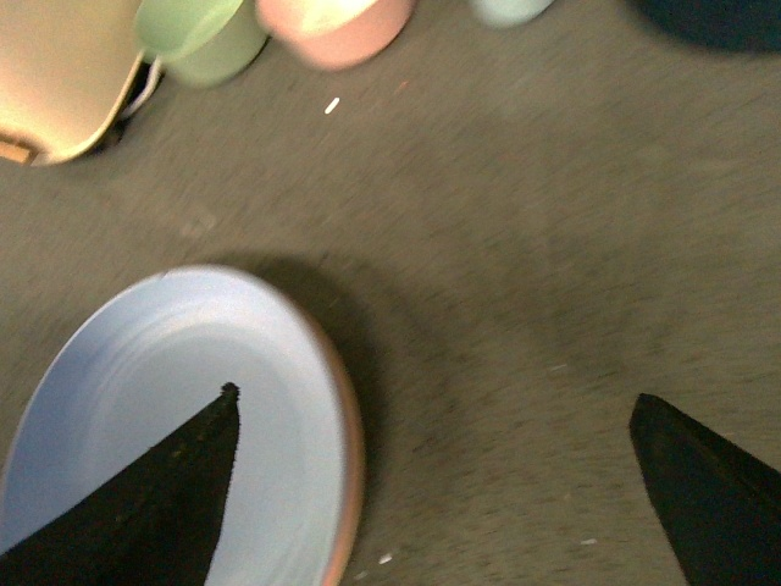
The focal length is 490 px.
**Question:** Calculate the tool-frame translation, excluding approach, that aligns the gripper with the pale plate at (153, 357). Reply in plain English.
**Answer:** Shift 16.1 cm left and 11.8 cm down.

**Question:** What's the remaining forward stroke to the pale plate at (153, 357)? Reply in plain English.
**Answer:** 17.3 cm more.

